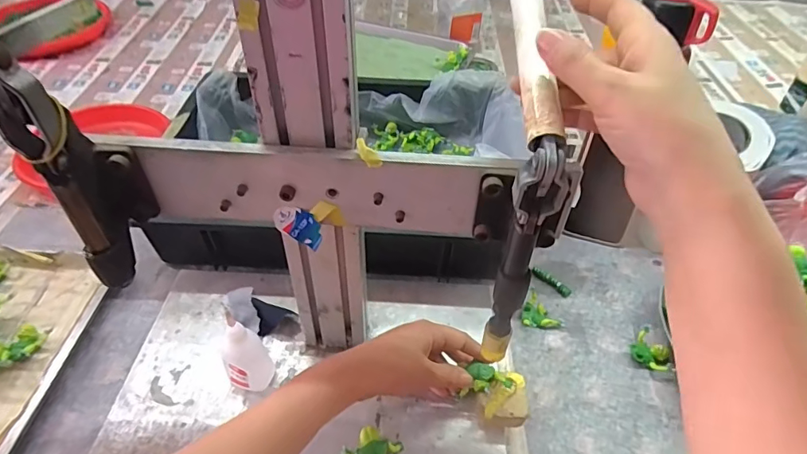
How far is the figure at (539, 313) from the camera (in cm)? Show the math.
Endpoints: (530, 291), (561, 326)
Actual span ≈ 4.9 cm
Apparent span = √((561 − 530)² + (326 − 291)²) = 47 px
Focal length ≈ 480 px
Depth = focal length × actual span ÷ apparent span = 480 × 4.9 ÷ 47 = 50.0 cm
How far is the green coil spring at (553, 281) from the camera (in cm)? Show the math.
Endpoints: (532, 268), (570, 295)
Actual span ≈ 5.3 cm
Apparent span = √((570 − 532)² + (295 − 268)²) = 47 px
Depth = focal length × actual span ÷ apparent span = 480 × 5.3 ÷ 47 = 54.1 cm
